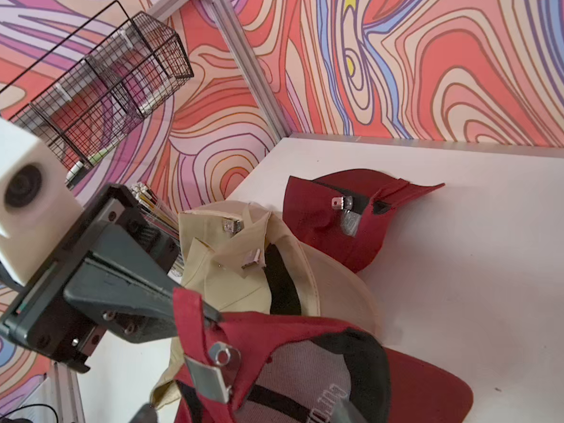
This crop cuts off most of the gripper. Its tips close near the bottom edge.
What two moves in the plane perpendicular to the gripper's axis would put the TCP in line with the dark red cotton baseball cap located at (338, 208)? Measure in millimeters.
right 136 mm, then down 99 mm
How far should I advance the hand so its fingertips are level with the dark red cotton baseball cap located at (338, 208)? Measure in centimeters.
about 40.4 cm
